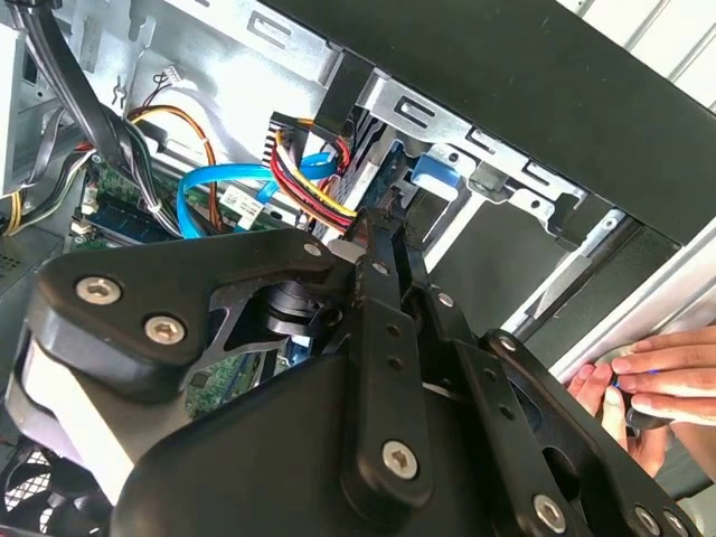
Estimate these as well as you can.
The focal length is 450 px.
Pixel <274, 279> has a depth from the camera of 3.9 inches.
Relative to the camera, the pale grey block located at <347, 250> sits at a depth of 5.1 inches.
From the look of it, pixel <333, 474> is 2.5 inches from the camera.
Between pixel <424, 187> and pixel <599, 347>, the one that comes first in depth is pixel <424, 187>.
